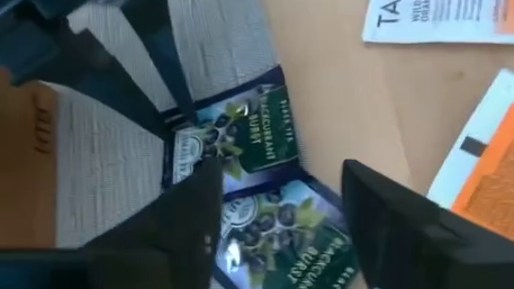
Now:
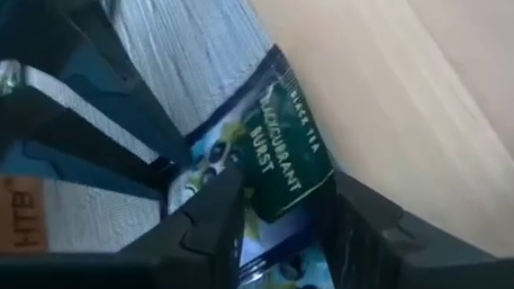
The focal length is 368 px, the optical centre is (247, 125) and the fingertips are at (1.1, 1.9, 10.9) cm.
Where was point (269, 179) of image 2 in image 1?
[254, 147]
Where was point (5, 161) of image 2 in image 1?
[83, 80]
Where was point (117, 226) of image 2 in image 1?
[125, 153]
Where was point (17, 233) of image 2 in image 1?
[37, 140]
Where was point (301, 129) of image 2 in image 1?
[282, 126]
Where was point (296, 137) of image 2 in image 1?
[276, 129]
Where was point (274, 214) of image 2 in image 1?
[253, 169]
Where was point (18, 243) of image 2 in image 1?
[37, 148]
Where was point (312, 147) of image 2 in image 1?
[287, 138]
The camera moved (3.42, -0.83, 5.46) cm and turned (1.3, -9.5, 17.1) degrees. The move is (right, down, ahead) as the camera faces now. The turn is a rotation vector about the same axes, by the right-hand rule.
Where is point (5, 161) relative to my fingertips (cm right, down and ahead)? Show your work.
Match in image 1: (83, 80)
Lens distortion: small
Without the rotation = (83, 80) rotated by (-1.3, 9.5, -17.1) degrees = (147, 129)
Disparity in x = 147 - 5 = 142 px
Pixels from centre = 147 - 247 = -100 px
Depth = (focal length · move right - pixels from centre · move ahead) / disparity = (368 · 3.42 - (-100) · 5.46) / 142 = (1258.56 - (-546)) / 142 = 1804.56 / 142 = 12.7 cm
Right of the camera ≈ -8.5 cm
Down from the camera ≈ 1.2 cm
Offset = (right, down, depth) - fingertips = (-8.5, 1.2, 12.7) - (1.1, 1.9, 10.9) = (-9.6, -0.7, 1.8) cm
Would the fingertips close on that exact spot? no
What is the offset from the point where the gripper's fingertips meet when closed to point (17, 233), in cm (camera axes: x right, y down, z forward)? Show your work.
Match in image 1: (37, 140)
Lens distortion: small
Without the rotation = (37, 140) rotated by (-1.3, 9.5, -17.1) degrees = (124, 195)
Disparity in x = 124 - 17 = 107 px
Pixels from centre = 124 - 247 = -123 px
Depth = (focal length · move right - pixels from centre · move ahead) / disparity = (368 · 3.42 - (-123) · 5.46) / 107 = (1258.56 - (-671.58)) / 107 = 1930.14 / 107 = 18.0 cm
Right of the camera ≈ -11.4 cm
Down from the camera ≈ 5.3 cm
Offset = (right, down, depth) - fingertips = (-11.4, 5.3, 18.0) - (1.1, 1.9, 10.9) = (-12.5, 3.4, 7.1) cm
Would the fingertips close on that exact spot? no
